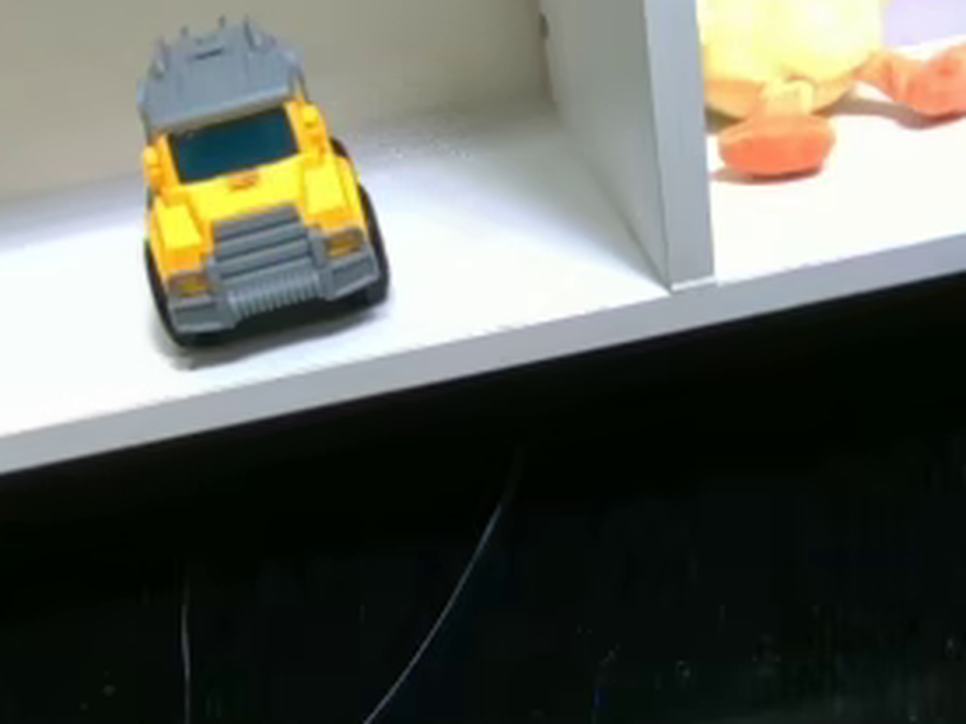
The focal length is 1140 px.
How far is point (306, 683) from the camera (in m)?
0.344
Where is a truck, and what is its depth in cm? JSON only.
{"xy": [267, 246], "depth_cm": 28.6}
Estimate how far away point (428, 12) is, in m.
0.439
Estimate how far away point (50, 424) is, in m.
0.301
